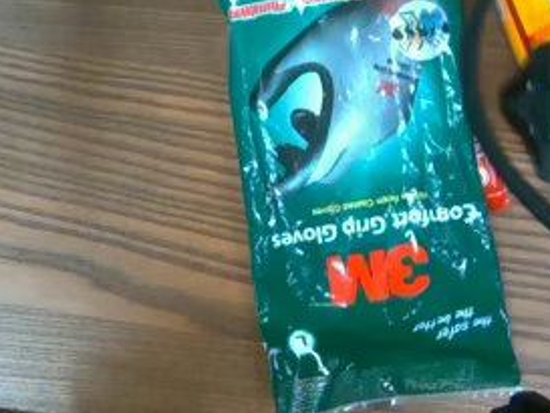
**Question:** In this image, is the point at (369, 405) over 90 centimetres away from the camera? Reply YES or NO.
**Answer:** NO.

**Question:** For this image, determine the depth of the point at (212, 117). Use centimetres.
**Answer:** Roughly 37.9 centimetres.

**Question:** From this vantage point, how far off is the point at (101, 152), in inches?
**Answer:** Roughly 14.7 inches.

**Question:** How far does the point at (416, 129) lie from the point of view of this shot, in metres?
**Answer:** Roughly 0.366 metres.

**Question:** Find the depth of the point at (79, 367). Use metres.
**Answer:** Roughly 0.381 metres.

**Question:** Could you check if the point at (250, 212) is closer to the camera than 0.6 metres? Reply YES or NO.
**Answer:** YES.

